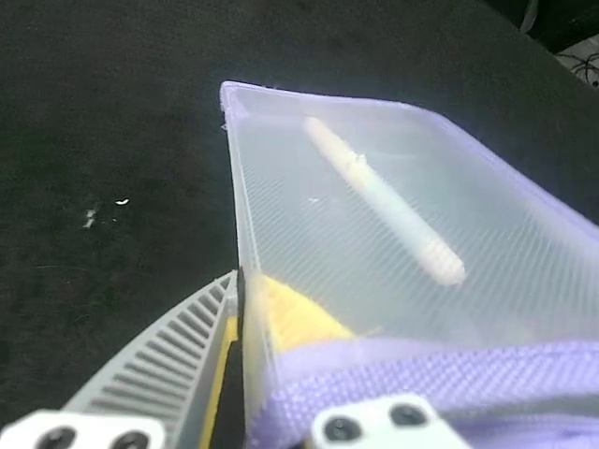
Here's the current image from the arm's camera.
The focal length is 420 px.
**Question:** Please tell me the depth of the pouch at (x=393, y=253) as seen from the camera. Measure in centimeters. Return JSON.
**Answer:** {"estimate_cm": 22.6}

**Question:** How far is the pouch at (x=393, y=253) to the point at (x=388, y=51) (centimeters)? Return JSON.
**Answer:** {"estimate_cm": 17.3}

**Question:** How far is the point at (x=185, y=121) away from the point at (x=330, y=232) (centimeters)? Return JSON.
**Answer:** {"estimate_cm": 11.5}

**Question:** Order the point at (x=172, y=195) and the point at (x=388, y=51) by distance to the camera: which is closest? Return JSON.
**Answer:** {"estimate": "point at (x=172, y=195)"}

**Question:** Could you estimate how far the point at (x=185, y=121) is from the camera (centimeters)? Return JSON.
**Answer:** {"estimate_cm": 26.2}

